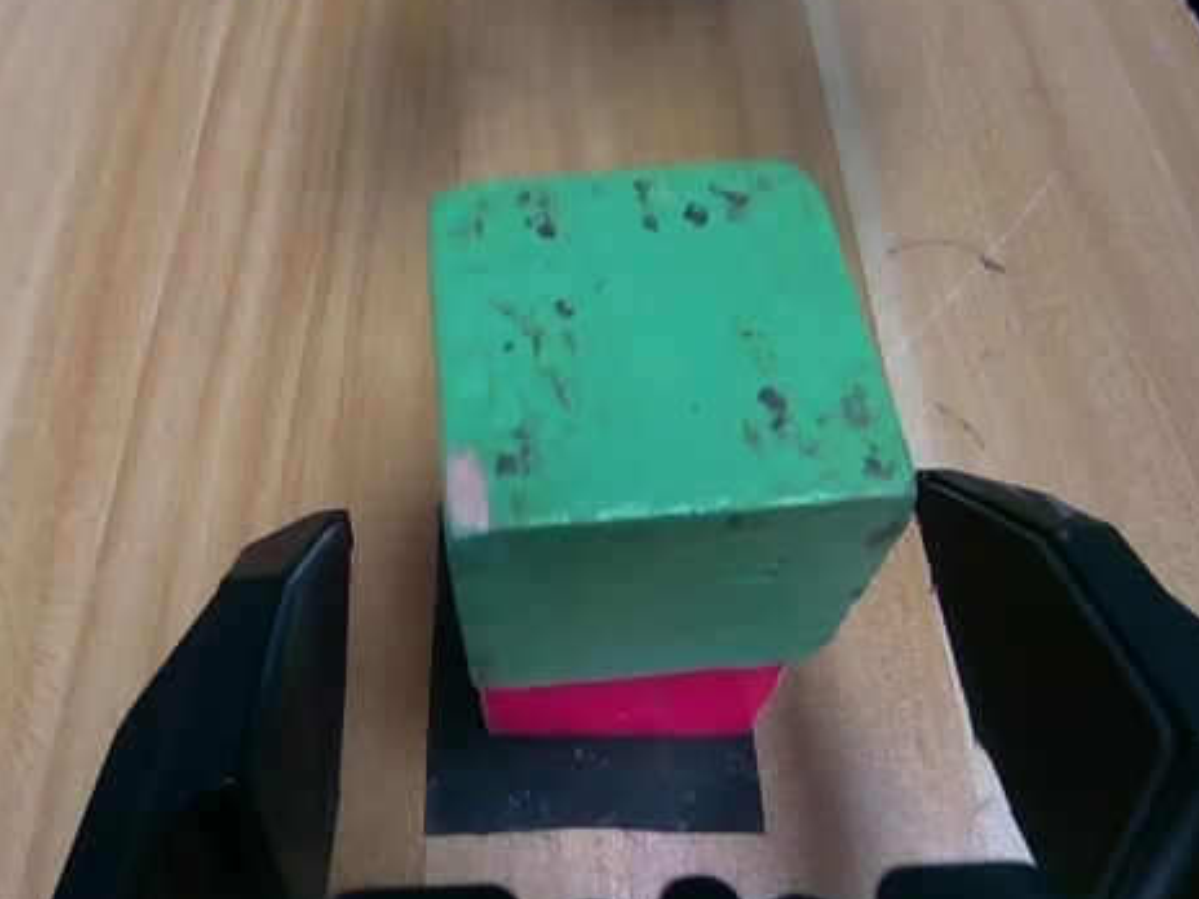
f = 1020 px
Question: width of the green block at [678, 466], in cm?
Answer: 4.0cm

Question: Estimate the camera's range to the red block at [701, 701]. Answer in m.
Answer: 0.140m

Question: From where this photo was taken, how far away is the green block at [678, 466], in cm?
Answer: 8.8cm

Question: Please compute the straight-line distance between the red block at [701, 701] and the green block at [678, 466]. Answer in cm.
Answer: 6.2cm

